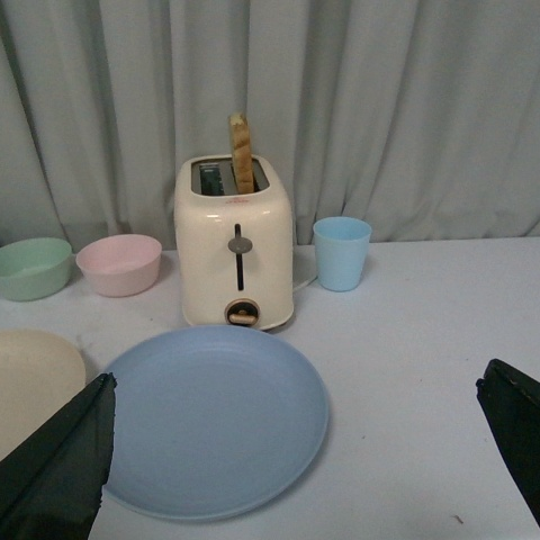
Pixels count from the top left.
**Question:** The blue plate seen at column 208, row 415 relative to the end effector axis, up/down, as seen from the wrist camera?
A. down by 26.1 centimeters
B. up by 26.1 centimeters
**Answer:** A.

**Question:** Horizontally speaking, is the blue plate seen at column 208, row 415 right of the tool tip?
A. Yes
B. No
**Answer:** B.

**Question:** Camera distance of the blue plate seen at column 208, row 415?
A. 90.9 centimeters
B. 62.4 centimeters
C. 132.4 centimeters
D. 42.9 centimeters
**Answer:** D.

